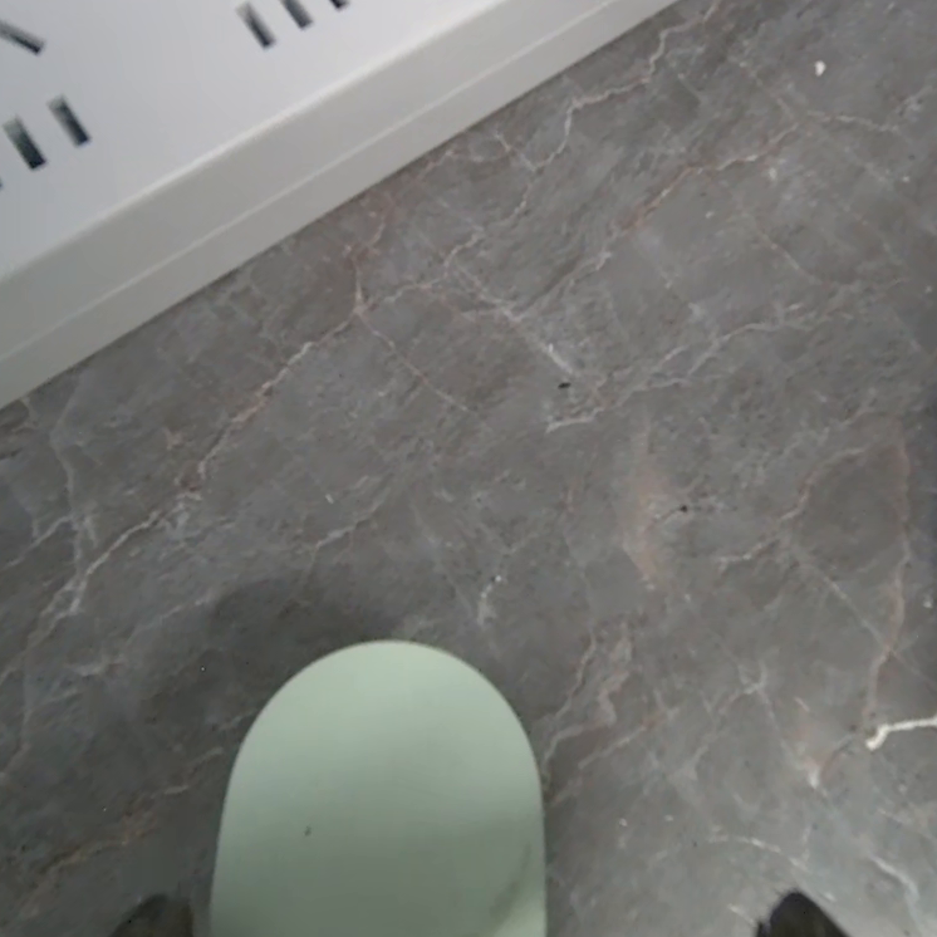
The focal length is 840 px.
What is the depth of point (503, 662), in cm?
13.4
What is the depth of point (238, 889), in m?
0.097
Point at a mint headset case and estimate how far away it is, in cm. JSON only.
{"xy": [373, 897], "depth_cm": 9.7}
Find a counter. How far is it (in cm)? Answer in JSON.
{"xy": [578, 413], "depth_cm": 14.7}
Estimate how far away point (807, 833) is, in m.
0.135
